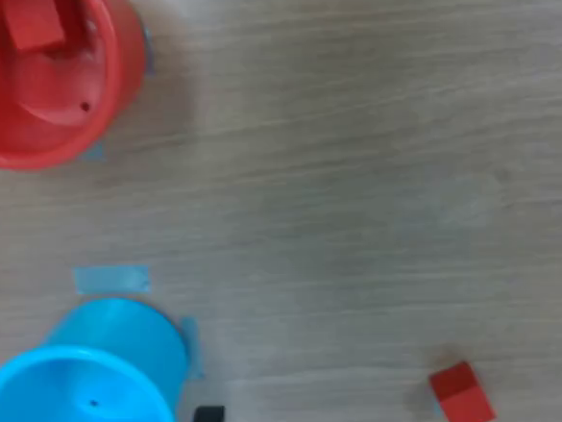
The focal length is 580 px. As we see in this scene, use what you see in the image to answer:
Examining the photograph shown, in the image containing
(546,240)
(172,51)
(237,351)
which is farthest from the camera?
(237,351)

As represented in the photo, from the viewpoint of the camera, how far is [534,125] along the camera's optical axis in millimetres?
312

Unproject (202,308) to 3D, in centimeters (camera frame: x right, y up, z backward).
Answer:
(-4.7, -5.8, -35.0)

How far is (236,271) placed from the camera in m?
0.342

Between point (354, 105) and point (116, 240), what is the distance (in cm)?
15.4

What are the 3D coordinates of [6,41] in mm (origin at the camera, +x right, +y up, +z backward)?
(-140, 86, -301)

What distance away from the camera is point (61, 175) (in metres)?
0.327

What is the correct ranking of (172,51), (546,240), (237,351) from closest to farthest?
(172,51), (546,240), (237,351)

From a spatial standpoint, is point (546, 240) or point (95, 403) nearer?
point (546, 240)

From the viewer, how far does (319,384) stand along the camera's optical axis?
363 mm

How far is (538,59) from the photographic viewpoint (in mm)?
302

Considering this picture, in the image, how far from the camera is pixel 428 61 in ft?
0.995

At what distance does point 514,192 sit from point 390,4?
0.395ft

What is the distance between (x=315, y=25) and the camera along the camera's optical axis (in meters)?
0.299

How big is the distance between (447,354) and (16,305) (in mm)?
260

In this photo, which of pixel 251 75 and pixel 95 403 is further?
pixel 95 403

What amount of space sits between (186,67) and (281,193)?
0.084 metres

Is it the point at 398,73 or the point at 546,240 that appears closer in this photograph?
the point at 398,73

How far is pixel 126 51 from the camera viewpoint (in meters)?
0.253

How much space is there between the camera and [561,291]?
34.0 centimetres

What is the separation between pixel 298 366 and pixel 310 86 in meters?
0.169

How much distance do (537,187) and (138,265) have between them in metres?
0.227

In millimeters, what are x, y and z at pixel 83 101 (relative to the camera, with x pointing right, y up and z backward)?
(-104, 57, -309)
